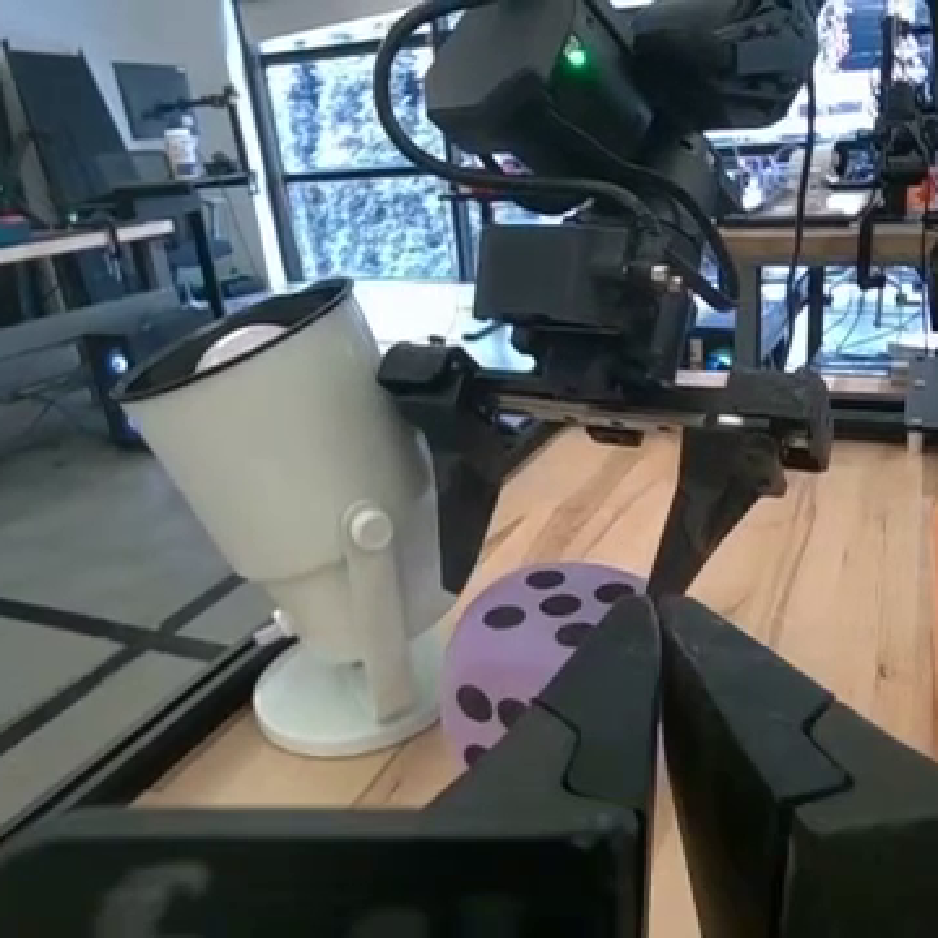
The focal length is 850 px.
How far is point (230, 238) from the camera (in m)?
4.90
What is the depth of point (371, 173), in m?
5.05
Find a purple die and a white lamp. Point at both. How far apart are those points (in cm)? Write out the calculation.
Purple die: pixel (532, 616), depth: about 33.5 cm
White lamp: pixel (259, 407), depth: about 32.3 cm
Offset across the image: about 13.2 cm
Depth offset = 33.5 - 32.3 = 1.2 cm
Straight-line distance = sqrt(offset across the image^2 + depth offset^2) = sqrt(13.2^2 + 1.2^2) = 13.3 cm
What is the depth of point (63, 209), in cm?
343.4
